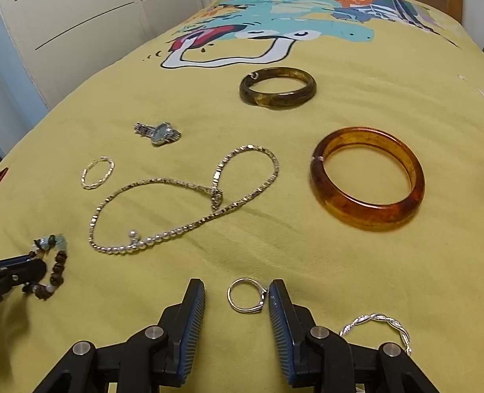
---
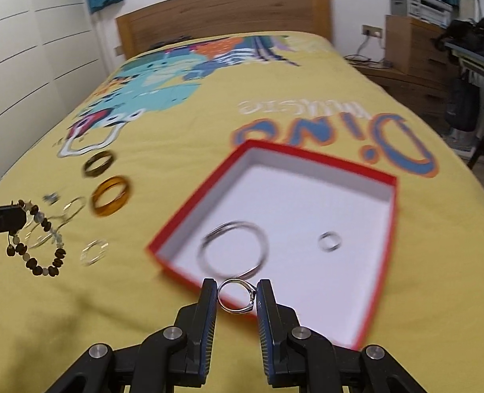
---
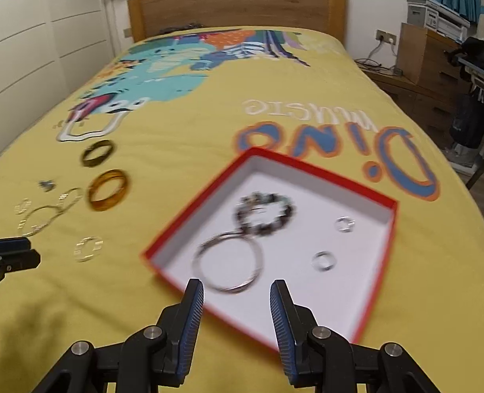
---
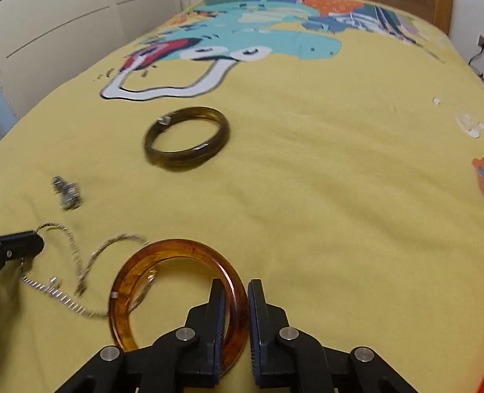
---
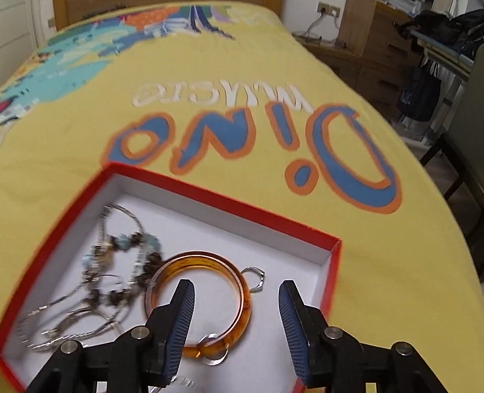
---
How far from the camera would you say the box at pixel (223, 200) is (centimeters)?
17.9
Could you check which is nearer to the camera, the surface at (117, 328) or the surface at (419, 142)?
surface at (117, 328)
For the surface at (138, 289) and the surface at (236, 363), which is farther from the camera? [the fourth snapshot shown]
surface at (138, 289)
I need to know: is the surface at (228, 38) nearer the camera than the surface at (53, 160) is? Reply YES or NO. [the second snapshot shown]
NO.
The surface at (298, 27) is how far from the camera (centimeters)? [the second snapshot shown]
139.0
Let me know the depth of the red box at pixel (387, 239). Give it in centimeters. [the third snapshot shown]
22.6
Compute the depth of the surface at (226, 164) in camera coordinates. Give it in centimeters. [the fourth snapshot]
17.5
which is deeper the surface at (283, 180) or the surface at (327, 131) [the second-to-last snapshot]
surface at (327, 131)
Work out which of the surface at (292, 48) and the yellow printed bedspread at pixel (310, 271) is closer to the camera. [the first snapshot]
yellow printed bedspread at pixel (310, 271)
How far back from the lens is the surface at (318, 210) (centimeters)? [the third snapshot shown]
28.6
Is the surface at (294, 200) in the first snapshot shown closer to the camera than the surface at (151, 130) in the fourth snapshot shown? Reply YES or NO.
YES.
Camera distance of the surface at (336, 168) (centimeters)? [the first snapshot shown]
14.7
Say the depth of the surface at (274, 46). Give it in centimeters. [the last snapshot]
70.8
